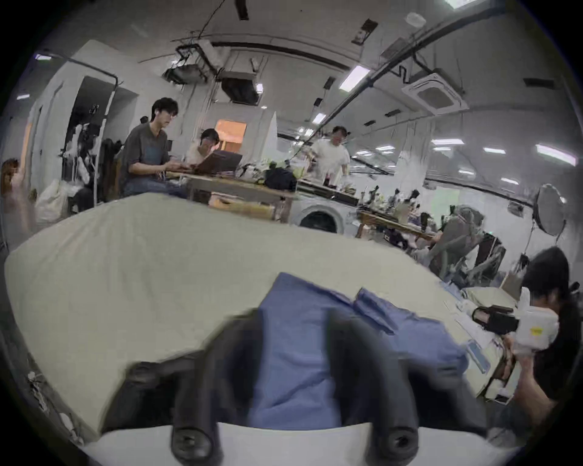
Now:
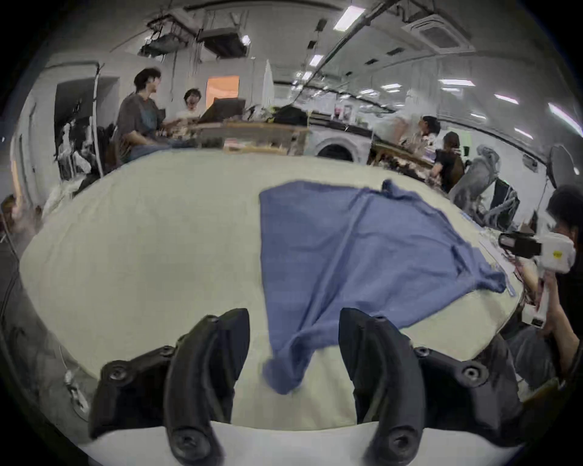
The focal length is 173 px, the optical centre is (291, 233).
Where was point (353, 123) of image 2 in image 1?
[341, 191]
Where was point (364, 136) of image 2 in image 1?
[350, 204]
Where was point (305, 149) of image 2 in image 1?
[290, 214]
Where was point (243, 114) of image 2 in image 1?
[237, 171]
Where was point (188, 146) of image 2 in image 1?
[181, 196]
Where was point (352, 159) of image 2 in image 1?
[335, 228]
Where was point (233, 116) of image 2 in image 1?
[228, 171]
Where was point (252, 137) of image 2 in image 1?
[241, 195]
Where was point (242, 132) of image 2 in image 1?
[232, 190]
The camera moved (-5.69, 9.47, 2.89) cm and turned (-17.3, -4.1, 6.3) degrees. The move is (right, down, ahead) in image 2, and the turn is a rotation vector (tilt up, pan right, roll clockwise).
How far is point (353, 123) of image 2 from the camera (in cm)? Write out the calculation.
In image 1: (341, 191)
Lens distortion: too large to triangulate
Estimated depth ~ 119.8 cm
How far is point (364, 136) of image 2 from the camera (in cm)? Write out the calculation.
In image 1: (350, 204)
Lens distortion: too large to triangulate
Estimated depth ~ 123.1 cm
